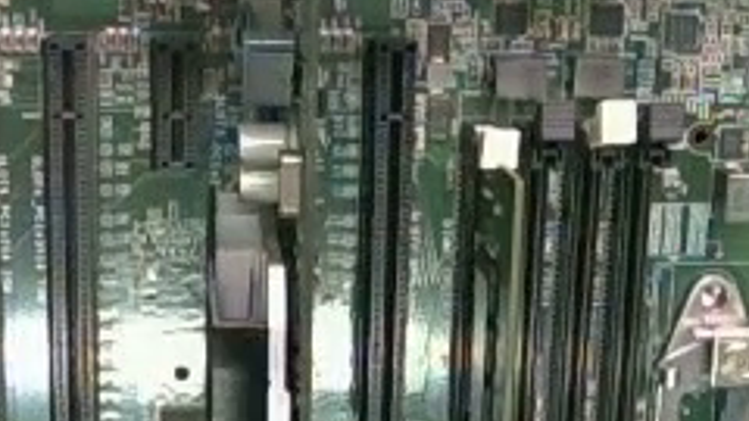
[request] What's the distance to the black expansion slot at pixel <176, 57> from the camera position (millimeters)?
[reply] 231
